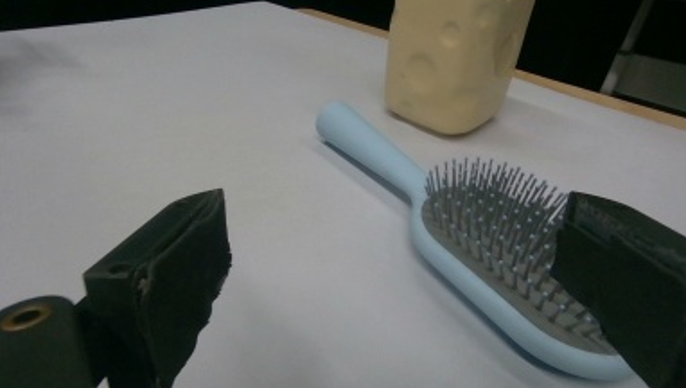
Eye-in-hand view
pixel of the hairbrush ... (482, 243)
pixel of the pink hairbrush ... Not in view
